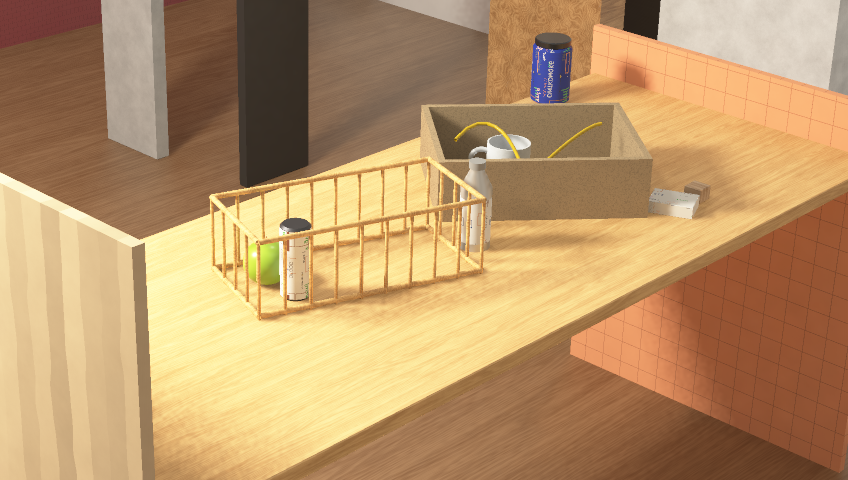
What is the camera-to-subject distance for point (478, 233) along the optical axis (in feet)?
10.160

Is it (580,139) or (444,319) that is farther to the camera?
(580,139)

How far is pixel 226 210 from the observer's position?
2.895 metres

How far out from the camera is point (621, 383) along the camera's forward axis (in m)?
4.206

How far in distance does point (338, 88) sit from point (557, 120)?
2.638 metres

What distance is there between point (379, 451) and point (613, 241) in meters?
0.972

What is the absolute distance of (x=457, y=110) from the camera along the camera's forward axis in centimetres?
344.7

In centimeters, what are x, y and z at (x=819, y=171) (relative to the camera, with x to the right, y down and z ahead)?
(79.9, -13.8, 350.5)

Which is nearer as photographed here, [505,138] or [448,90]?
[505,138]

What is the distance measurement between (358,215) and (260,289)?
0.341 meters

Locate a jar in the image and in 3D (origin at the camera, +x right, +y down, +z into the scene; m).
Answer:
(551, 68), at (0.277, -0.372, 3.763)

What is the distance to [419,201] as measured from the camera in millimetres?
3311

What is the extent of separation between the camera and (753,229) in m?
3.242

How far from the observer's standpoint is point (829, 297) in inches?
147.47

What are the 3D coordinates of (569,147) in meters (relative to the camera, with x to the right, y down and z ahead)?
(0.294, -0.187, 3.507)

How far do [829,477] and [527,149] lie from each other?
1114 mm

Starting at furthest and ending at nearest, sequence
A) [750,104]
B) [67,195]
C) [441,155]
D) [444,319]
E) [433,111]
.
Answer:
[67,195]
[750,104]
[433,111]
[441,155]
[444,319]

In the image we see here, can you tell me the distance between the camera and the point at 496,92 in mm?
5273
